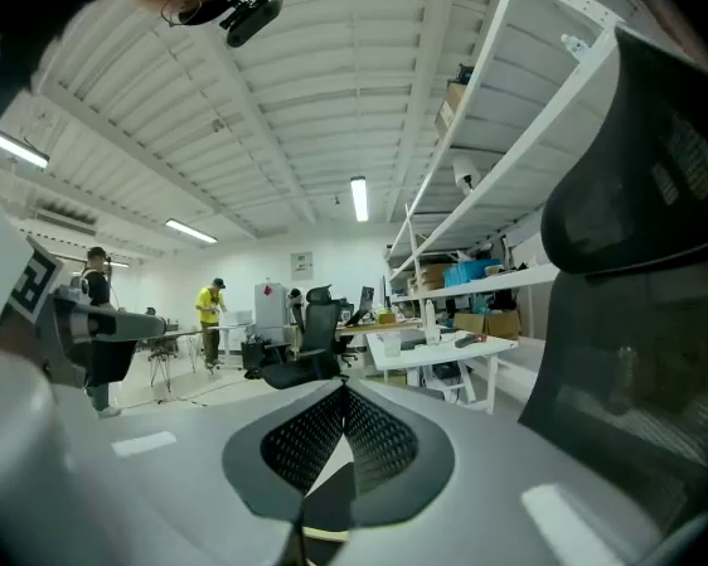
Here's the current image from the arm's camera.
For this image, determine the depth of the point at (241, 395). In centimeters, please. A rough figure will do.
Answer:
172
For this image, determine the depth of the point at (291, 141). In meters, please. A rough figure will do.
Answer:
1.78
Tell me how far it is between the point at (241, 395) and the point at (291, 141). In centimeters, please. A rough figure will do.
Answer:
287
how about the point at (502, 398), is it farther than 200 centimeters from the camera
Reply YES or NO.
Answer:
NO
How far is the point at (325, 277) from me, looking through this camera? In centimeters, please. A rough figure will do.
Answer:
352
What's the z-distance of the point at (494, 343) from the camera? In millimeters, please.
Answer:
652
